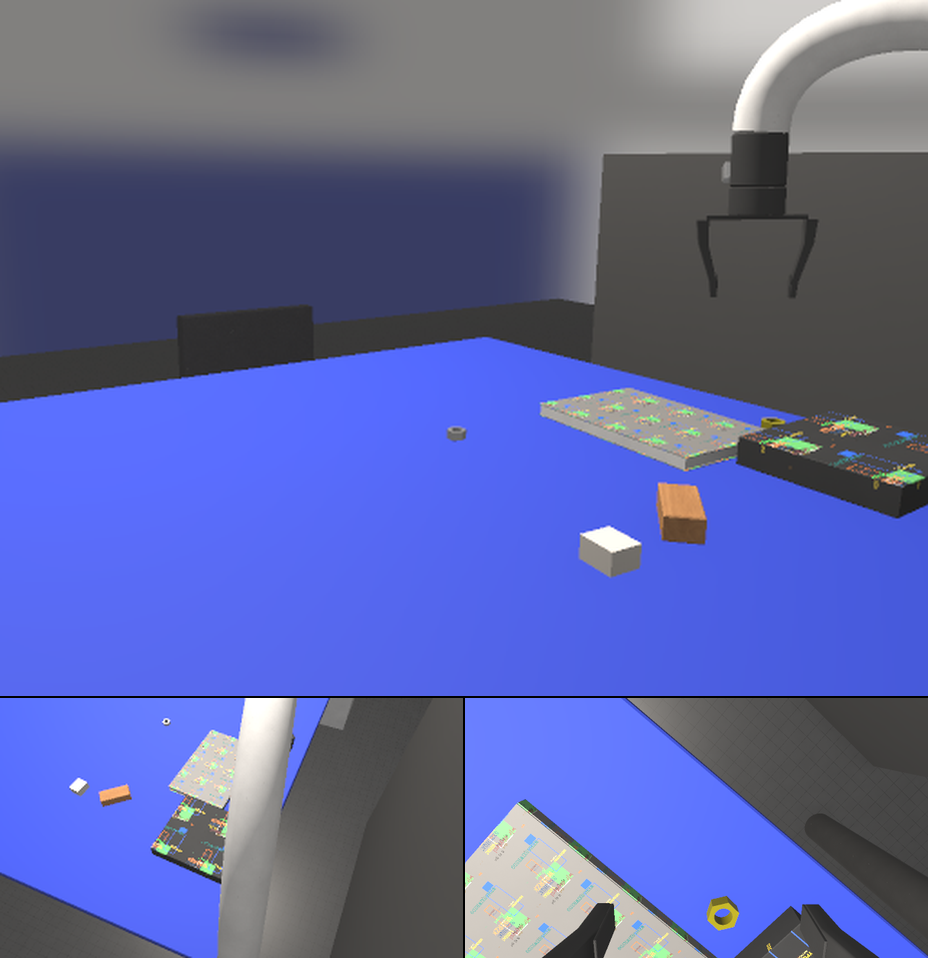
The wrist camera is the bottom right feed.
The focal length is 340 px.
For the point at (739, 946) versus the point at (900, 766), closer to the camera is the point at (739, 946).
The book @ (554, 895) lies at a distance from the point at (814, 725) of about 37.0 inches.
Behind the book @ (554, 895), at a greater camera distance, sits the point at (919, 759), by 18.9 inches.
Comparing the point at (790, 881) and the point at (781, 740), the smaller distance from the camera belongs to the point at (790, 881).
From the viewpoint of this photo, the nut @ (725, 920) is 12.7 inches away.
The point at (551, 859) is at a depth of 11.4 inches.
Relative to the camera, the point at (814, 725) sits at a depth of 40.3 inches.
